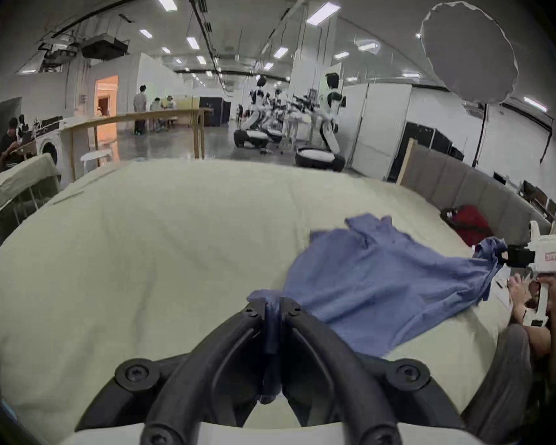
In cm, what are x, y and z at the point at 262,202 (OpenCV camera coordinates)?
(-4.6, -5.8, 54.1)

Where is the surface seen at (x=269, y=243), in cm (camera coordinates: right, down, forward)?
(-1.7, 4.4, 38.3)

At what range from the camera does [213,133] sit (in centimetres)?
518.0

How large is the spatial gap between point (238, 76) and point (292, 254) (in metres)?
8.494

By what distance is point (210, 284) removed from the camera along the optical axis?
266 millimetres

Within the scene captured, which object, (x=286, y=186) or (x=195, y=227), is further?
(x=286, y=186)

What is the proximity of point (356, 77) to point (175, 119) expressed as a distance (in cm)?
817.5

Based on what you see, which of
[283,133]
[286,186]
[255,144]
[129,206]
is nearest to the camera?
[129,206]

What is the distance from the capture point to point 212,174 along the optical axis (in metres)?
0.704

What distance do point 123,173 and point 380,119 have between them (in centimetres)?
338.4

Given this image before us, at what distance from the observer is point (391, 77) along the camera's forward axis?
5633 millimetres

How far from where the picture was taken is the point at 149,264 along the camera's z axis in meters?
0.269

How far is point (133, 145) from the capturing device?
3.457 meters

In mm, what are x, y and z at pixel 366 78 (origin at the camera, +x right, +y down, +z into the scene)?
(4326, -6815, 6364)

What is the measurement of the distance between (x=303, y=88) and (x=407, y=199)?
5.493m

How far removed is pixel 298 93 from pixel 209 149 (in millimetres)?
3553

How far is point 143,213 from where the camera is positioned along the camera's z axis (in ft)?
1.275

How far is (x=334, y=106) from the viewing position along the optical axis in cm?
203.3

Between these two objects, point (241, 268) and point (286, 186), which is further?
point (286, 186)

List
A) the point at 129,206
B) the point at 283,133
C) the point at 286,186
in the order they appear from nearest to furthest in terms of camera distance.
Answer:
the point at 129,206 → the point at 286,186 → the point at 283,133

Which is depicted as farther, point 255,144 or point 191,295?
point 255,144

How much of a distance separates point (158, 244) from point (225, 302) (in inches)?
7.44

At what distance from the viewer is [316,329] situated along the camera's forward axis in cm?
7.5
